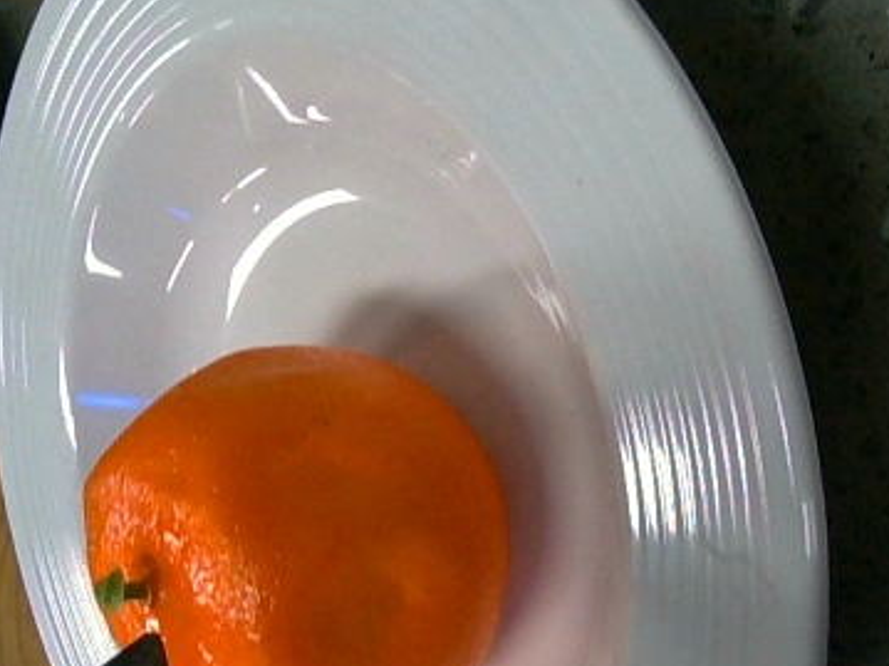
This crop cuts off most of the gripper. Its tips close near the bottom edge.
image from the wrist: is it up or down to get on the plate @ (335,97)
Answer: up
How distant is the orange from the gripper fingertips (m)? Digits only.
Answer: 0.05
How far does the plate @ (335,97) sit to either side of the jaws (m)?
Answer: left: 0.03
